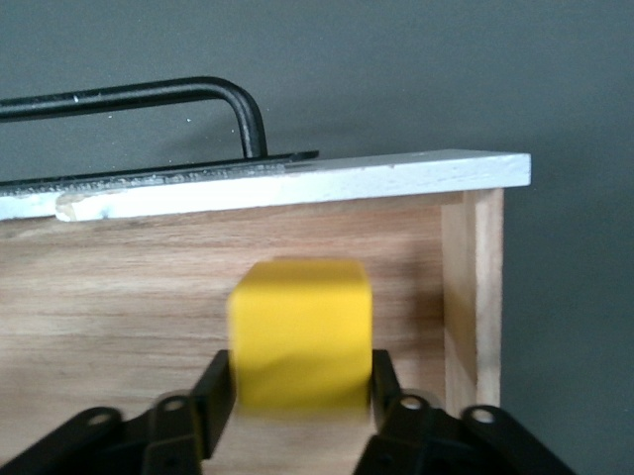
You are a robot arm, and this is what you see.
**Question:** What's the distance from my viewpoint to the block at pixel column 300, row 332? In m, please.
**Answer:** Approximately 0.135 metres

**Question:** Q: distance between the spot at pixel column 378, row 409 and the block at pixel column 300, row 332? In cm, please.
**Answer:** Approximately 3.7 centimetres

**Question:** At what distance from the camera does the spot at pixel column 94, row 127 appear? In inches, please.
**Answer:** Approximately 11.4 inches

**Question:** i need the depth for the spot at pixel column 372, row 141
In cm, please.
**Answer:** Approximately 28.5 centimetres

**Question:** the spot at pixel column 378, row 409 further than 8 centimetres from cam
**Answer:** Yes

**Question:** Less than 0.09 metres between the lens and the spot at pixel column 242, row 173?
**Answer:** No

